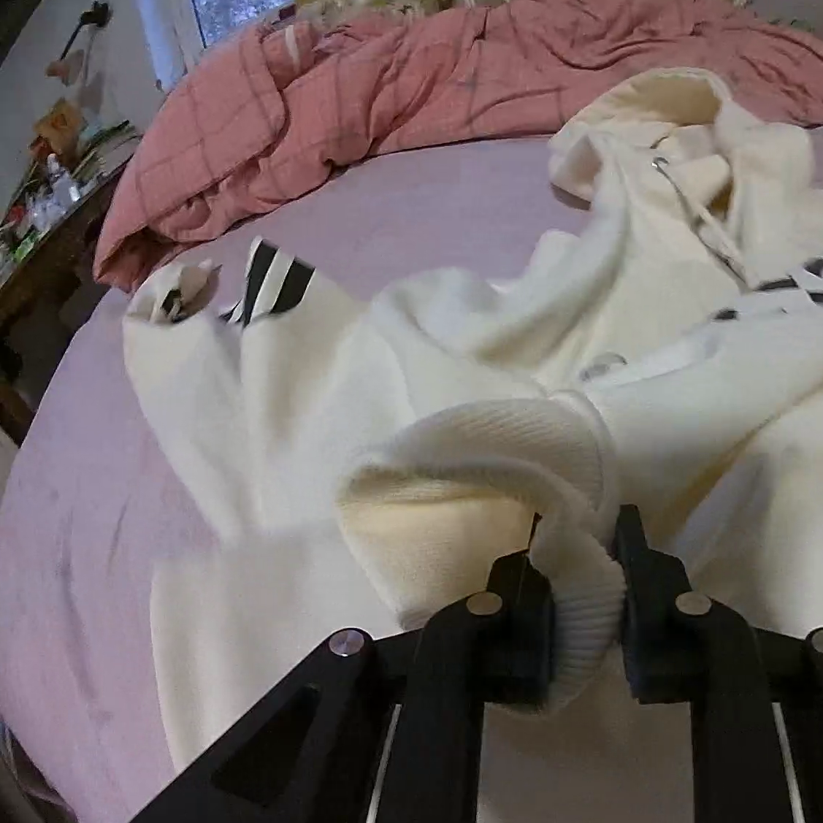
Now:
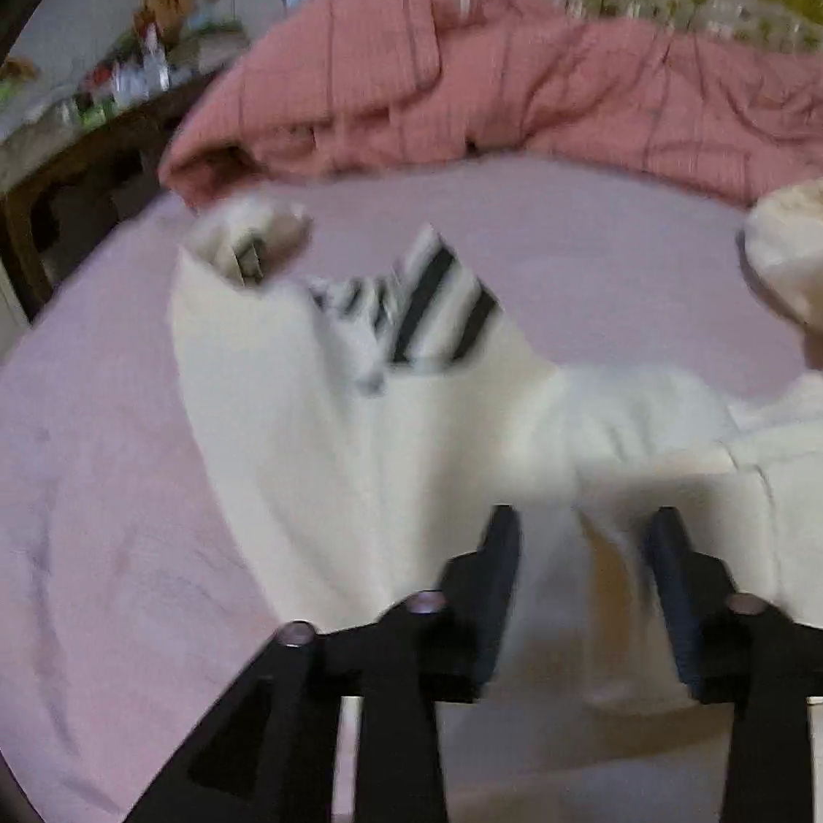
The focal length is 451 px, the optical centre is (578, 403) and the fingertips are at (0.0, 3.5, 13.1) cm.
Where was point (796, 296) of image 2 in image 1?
[579, 184]
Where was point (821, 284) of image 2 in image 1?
[585, 165]
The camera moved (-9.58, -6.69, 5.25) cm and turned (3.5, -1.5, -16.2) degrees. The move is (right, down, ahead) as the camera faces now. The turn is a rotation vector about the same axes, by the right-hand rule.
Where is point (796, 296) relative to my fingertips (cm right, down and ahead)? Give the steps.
Same point in image 1: (579, 184)
Lens distortion: too large to triangulate
Depth by eye: about 27.9 cm
Right of the camera: about 15.1 cm
Down from the camera: about -7.4 cm
From the fingertips = (right, down, depth) - fingertips = (15.1, -7.4, 27.9) - (0.0, 3.5, 13.1) = (15.1, -10.9, 14.8) cm
Would closing now pinch that exact spot? no
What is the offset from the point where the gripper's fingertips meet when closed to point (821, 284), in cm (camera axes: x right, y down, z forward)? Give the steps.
Same point in image 1: (585, 165)
Lens distortion: too large to triangulate
Depth by eye: about 24.7 cm
Right of the camera: about 15.3 cm
Down from the camera: about -7.5 cm
From the fingertips = (right, down, depth) - fingertips = (15.3, -7.5, 24.7) - (0.0, 3.5, 13.1) = (15.3, -11.0, 11.6) cm
Would closing now pinch that exact spot? no
